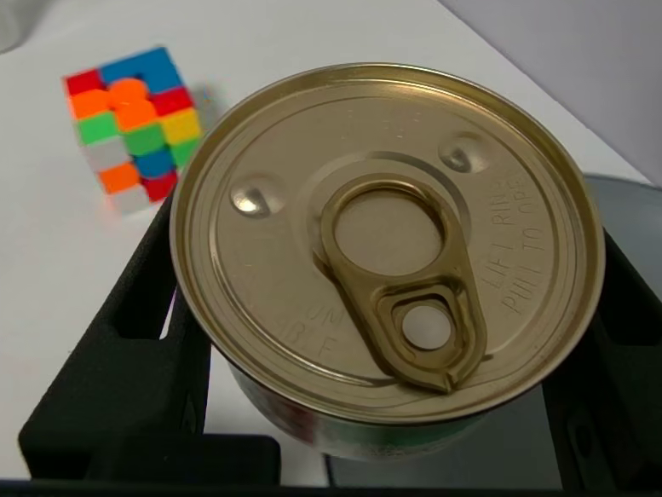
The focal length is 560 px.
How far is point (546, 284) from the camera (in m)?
0.090
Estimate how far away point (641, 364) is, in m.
0.083
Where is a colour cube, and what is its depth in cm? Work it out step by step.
Location: (136, 120)
Edges: (83, 149), (195, 112)
Span in pixels = sqrt((195 - 83)^2 + (149 - 112)^2) = 118 px
Real span: about 5.4 cm
Distance = focal length * real span / span in pixels = 560 * 5.4 / 118 = 25.6 cm
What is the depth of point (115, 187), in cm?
28.2
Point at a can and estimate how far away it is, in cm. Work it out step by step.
Location: (386, 235)
Edges: (281, 81), (493, 406)
Span in pixels = sqrt((493 - 281)^2 + (406 - 81)^2) = 388 px
Real span: about 6.8 cm
Distance = focal length * real span / span in pixels = 560 * 6.8 / 388 = 9.8 cm
